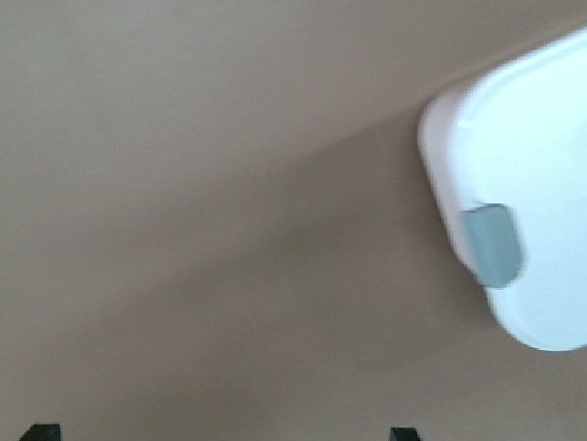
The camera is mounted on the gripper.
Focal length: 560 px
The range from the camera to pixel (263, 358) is 57.5 centimetres.
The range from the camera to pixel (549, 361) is 63.2 centimetres.
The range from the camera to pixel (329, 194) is 54.3 centimetres.
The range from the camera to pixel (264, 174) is 52.8 centimetres.
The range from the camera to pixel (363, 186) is 54.7 centimetres.
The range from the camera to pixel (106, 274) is 52.6 centimetres.
